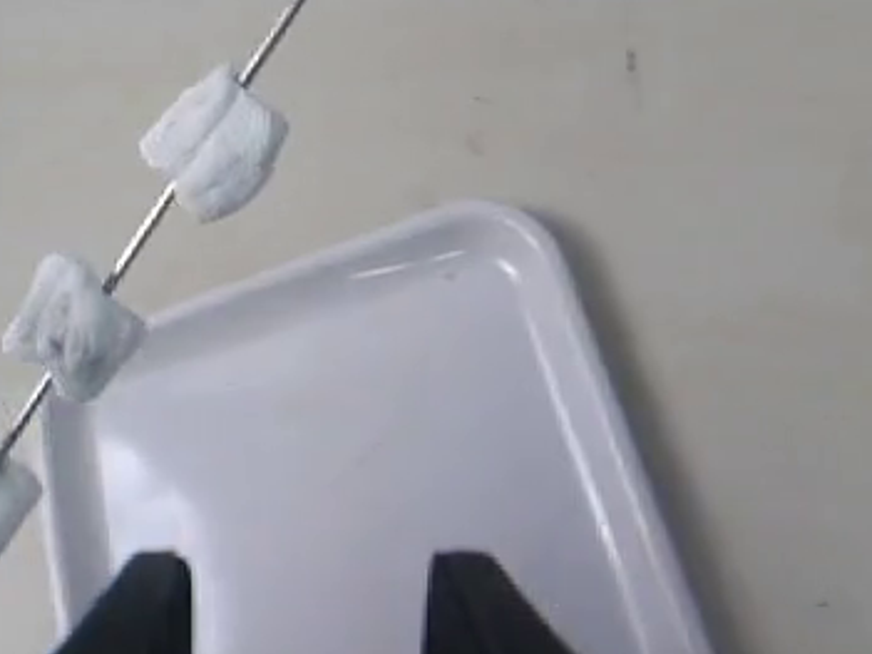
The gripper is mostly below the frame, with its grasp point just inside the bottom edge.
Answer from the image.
> How far forward along the tool axis does the rod located at (284, 18) sit relative to the gripper's fingertips?
About 14.6 inches
> I need to center on the tray located at (378, 404). Shift left or right?
Right
> Say the depth of the tray located at (378, 404).
About 15.8 inches
> I'm trying to aim at the rod located at (284, 18) — tell me the sideways and up/down shift.
0.3 inches to the left; 0.6 inches up
